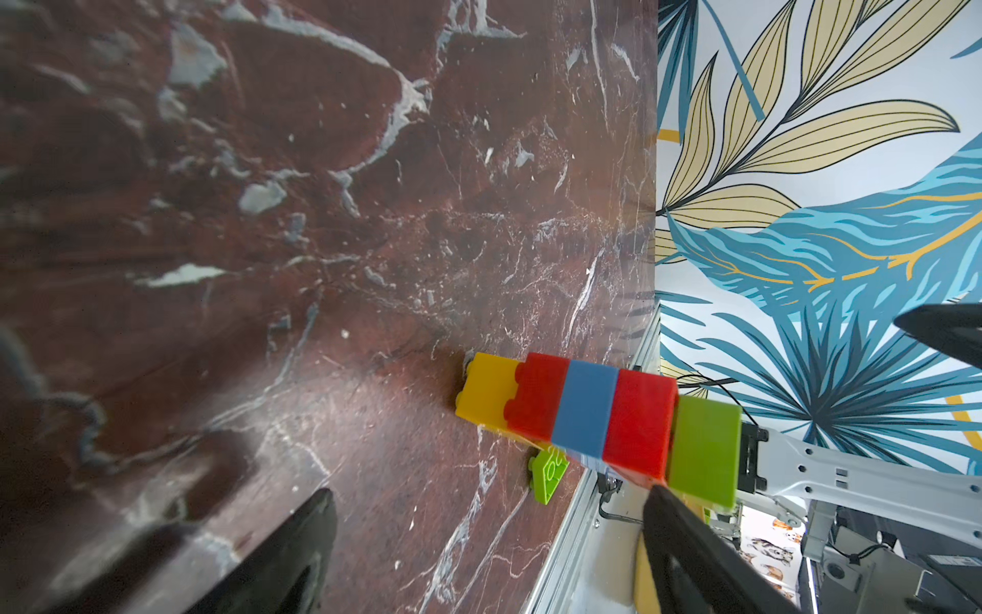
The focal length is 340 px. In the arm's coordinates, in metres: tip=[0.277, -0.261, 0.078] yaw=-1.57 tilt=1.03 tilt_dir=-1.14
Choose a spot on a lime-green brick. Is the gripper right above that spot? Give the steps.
Lime-green brick: at (704, 459)
Where the gripper would land: (351, 439)
Gap right in the picture ~ 0.059 m
Gap up in the picture ~ -0.001 m
Picture right, in the arm's axes = (cos(yaw), sin(yaw)) = (cos(-1.57), sin(-1.57)) = (0.001, -1.000)
Picture up, in the arm's axes = (-sin(yaw), cos(yaw)) = (1.000, 0.001)
Move = gap right * picture right + gap up * picture up = 0.059 * (0.001, -1.000) + (-0.001) * (1.000, 0.001) = (-0.001, -0.059) m
Goal = tip + move = (0.277, -0.261) + (-0.001, -0.059) = (0.276, -0.320) m
Distance to move = sqrt((-0.001)**2 + (-0.059)**2) = 0.059 m
Lined up (within 0.02 m)? 0.059 >= 0.02, so no
